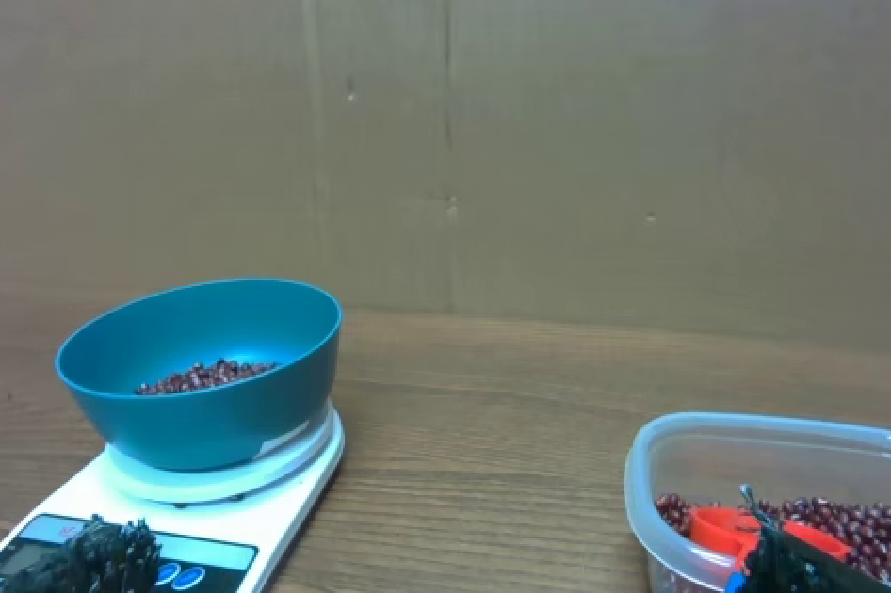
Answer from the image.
What's the along-axis gap between the gripper tips and the bowl at x=253, y=319?
34.7 cm

Along the gripper's pointing direction, how far is the fingertip plane from the scale at x=226, y=514?
19.6 cm

what's the side-to-side gap from the fingers to the scale at x=226, y=514
12.9 cm to the left

